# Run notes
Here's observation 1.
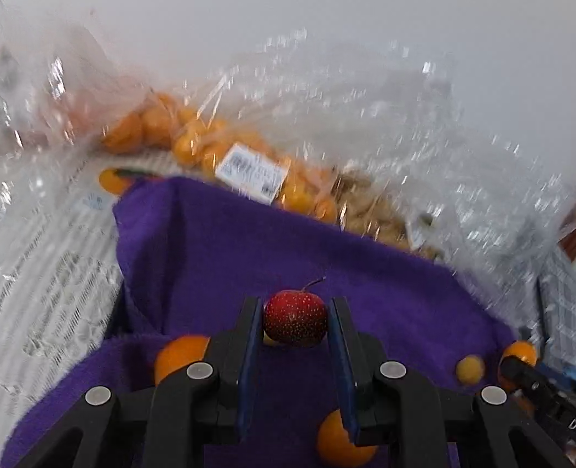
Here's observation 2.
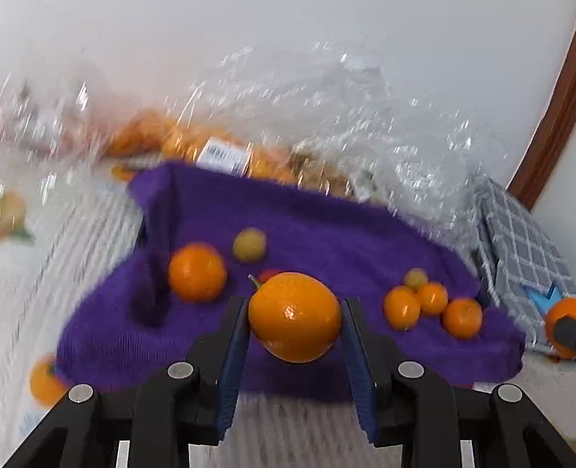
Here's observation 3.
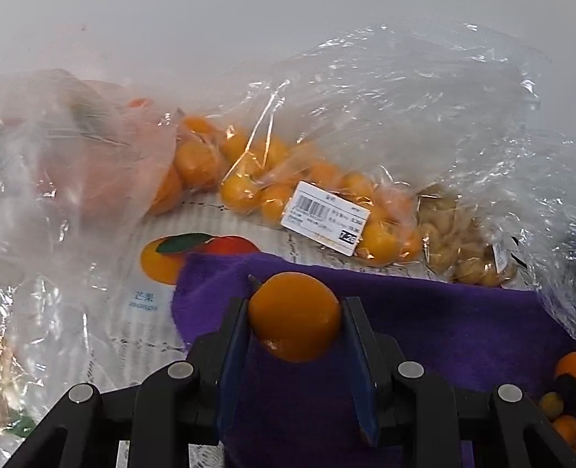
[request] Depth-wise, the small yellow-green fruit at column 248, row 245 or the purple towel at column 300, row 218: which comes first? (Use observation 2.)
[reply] the small yellow-green fruit
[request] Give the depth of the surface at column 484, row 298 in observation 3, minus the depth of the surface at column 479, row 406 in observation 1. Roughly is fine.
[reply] 161mm
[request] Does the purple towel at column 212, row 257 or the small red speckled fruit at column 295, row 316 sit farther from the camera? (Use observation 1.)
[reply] the purple towel
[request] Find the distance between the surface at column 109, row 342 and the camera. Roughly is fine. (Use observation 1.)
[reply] 122mm
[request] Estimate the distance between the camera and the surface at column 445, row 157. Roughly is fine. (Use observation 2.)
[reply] 397mm
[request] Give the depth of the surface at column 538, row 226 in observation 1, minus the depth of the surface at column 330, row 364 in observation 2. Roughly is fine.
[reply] 104mm
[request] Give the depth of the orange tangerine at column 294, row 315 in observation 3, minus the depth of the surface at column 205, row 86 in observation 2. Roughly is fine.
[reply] -279mm
